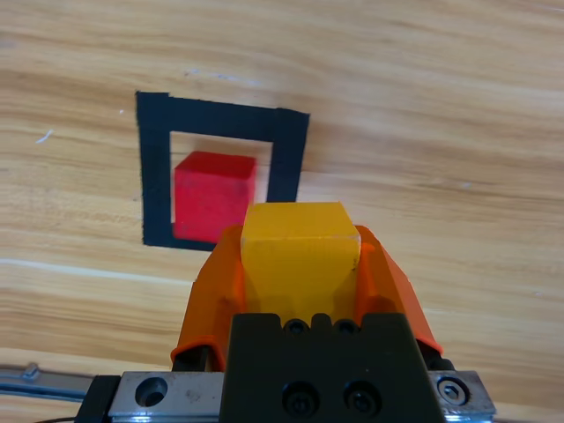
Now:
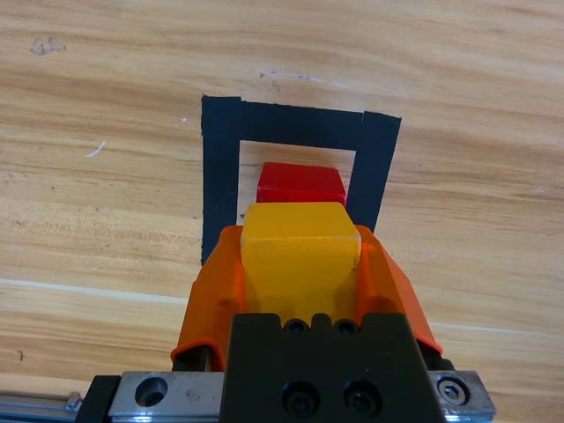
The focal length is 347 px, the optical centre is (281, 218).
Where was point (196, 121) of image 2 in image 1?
[132, 113]
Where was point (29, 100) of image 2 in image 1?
out of view
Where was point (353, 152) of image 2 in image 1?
[271, 144]
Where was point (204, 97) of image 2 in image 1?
[137, 92]
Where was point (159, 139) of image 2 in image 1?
[100, 129]
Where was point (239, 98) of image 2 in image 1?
[167, 93]
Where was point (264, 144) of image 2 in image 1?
[192, 134]
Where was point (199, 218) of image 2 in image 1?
[139, 201]
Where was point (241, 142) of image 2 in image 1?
[171, 133]
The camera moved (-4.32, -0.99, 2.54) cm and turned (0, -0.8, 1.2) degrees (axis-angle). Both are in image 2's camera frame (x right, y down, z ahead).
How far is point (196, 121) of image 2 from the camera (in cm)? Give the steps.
Same point in image 1: (132, 113)
Lens distortion: small
With the camera's turn undone = (132, 113) rotated by (0, 0.8, -1.2) degrees = (136, 117)
Disparity in x = 136 - 196 = -60 px
Pixels from centre = 136 - 281 = -145 px
Depth = (focal length * move right - pixels from centre * move ahead) / disparity = (347 * (-4.32) - (-145) * 2.54) / (-60) = (-1499.04 - (-368.3)) / (-60) = -1130.74 / (-60) = 18.8 cm
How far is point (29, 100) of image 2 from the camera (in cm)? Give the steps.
Same point in image 1: out of view, so can't triangulate
Estimated depth: about 17.8 cm
